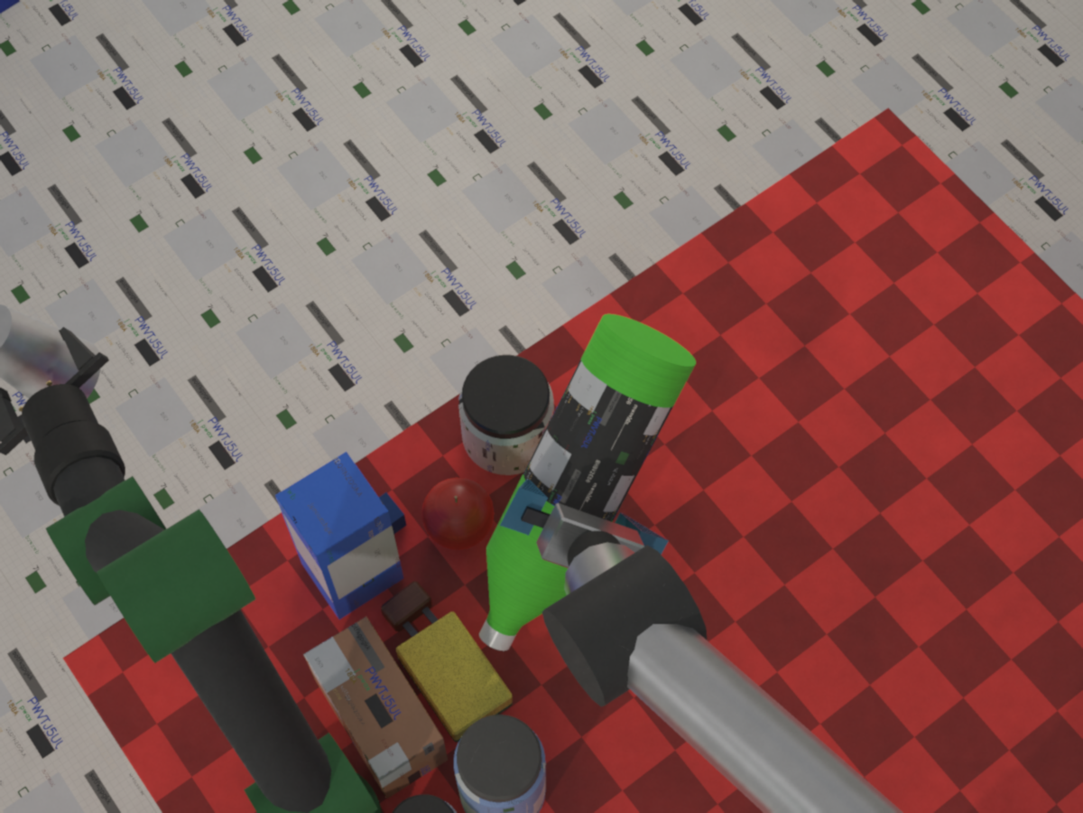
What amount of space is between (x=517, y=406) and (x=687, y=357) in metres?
0.188

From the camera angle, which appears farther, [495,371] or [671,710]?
[495,371]

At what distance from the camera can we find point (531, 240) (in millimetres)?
2409

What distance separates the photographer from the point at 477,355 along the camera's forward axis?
2.329m

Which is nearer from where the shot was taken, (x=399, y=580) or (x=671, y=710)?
(x=671, y=710)

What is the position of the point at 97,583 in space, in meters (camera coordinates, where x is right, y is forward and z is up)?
(-0.354, 1.309, -0.141)

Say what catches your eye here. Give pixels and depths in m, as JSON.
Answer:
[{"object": "jar", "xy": [504, 413], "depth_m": 1.496}]

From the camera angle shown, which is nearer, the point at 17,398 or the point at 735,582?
the point at 735,582

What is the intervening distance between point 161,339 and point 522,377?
0.982 meters

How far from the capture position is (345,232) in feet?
7.925

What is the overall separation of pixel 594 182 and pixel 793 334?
2.862 ft

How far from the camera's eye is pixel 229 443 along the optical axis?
2.272 metres

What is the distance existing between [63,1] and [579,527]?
167.0 cm

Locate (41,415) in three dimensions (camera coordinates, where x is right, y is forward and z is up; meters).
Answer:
(-0.426, 1.401, -0.008)

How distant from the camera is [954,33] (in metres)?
2.568

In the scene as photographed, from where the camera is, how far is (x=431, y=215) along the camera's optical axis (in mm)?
2428

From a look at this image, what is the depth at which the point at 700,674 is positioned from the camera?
1.169 meters

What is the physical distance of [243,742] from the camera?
1.219 metres
